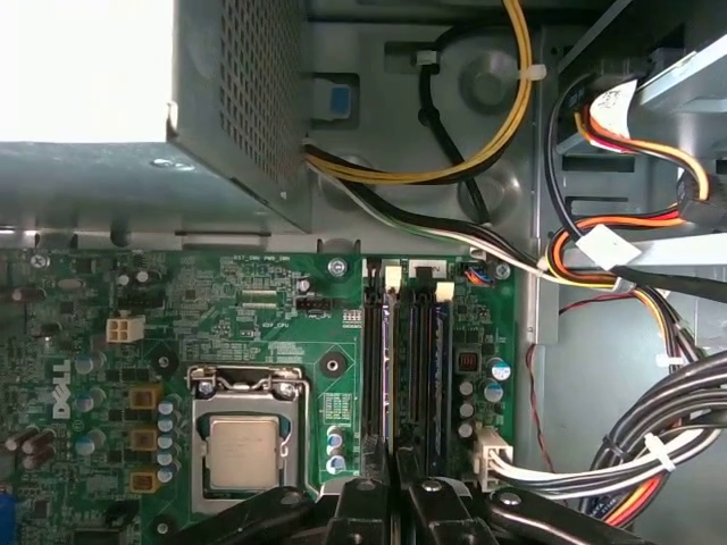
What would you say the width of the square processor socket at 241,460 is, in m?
Just about 0.031 m.
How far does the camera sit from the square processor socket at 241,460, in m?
Maybe 0.194 m.
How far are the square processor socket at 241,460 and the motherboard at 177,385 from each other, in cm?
That's roughly 4.3 cm.
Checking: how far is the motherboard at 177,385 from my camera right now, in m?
0.198 m.
